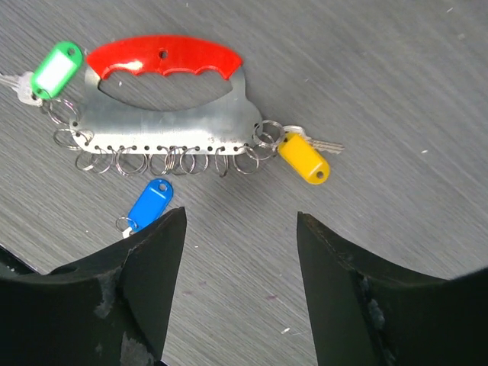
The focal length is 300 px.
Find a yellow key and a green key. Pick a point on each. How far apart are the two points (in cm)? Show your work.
Yellow key: pixel (303, 158), depth ≈ 23.6 cm
Green key: pixel (56, 68), depth ≈ 22.6 cm
Difference in the image plane ≈ 20.3 cm
Depth difference = 23.6 - 22.6 = 1.0 cm
Straight-line distance = √(difference in the image plane² + depth difference²) = √(20.3² + 1.0²) = 20.3 cm
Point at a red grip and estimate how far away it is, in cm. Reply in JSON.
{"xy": [164, 54], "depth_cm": 22.8}
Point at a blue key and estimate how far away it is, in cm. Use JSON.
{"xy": [150, 204], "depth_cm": 24.4}
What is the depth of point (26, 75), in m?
0.23
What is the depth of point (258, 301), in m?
0.26
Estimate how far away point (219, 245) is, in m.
0.25
